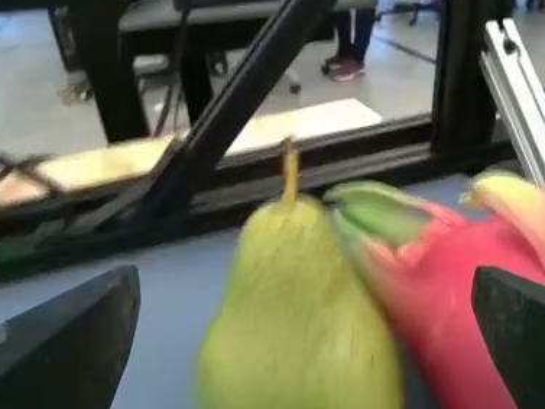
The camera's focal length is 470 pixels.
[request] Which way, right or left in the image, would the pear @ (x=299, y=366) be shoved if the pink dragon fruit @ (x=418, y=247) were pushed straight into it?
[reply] left
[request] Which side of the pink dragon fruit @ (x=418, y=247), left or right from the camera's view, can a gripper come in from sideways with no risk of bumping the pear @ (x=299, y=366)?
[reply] right
